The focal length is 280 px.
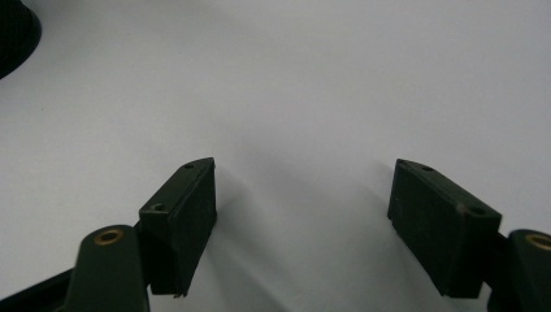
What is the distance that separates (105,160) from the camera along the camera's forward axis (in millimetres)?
117

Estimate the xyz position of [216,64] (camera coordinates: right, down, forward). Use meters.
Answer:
(-0.030, -0.047, 0.145)

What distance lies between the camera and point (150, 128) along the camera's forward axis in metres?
0.125

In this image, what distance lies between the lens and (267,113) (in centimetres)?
12.8

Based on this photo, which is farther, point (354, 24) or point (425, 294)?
point (354, 24)

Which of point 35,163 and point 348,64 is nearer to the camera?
point 35,163

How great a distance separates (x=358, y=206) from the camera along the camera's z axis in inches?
4.17

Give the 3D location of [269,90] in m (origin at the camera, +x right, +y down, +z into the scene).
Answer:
(-0.003, -0.031, 0.136)

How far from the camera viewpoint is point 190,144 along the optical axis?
4.73 inches

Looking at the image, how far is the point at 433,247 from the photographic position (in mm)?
71

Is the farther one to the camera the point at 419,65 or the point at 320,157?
the point at 419,65

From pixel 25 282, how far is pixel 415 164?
5.15 inches

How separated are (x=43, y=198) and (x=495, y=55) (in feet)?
0.722

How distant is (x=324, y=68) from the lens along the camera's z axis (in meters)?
0.143

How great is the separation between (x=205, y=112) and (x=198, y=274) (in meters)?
0.069

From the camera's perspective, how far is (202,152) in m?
0.118

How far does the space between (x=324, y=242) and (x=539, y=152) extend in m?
0.100

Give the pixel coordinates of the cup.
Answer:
(13, 33)
